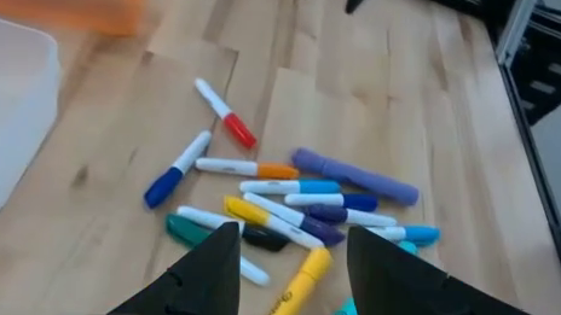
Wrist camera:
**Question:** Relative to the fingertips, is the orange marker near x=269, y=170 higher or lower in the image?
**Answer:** Higher

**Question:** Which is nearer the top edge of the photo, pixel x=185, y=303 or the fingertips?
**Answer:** The fingertips

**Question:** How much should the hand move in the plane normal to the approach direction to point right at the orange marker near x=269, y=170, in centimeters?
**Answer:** Left by 0.6 centimeters / down by 5.5 centimeters

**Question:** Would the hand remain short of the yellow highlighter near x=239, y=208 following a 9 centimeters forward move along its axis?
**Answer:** Yes

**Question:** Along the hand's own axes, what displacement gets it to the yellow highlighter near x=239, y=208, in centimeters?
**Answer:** Left by 2.9 centimeters / down by 7.2 centimeters / forward by 17.8 centimeters

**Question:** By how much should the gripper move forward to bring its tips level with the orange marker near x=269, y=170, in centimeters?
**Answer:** 21.6 centimeters

